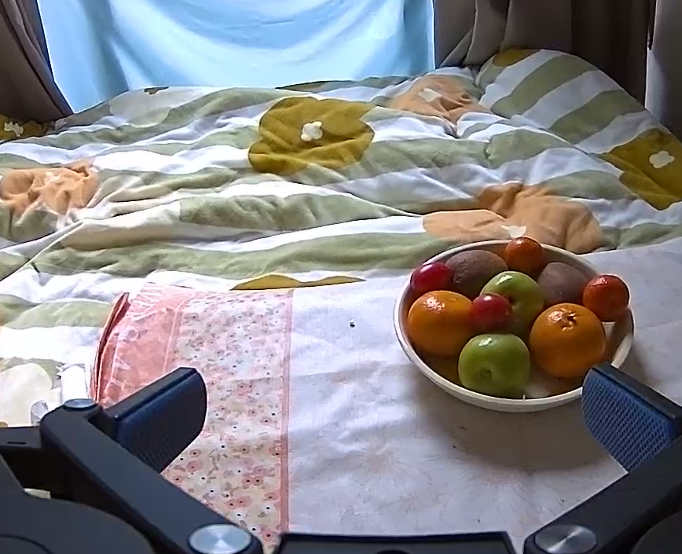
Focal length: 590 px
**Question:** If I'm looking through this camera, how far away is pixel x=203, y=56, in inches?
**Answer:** About 63.5 inches

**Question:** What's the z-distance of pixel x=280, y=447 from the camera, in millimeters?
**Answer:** About 435 millimeters

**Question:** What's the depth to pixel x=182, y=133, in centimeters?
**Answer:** About 127.9 centimeters

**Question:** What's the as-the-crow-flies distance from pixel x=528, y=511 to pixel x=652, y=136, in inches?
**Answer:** About 38.1 inches

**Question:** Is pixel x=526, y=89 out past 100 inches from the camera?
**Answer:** No

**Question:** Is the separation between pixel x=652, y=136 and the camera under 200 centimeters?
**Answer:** Yes

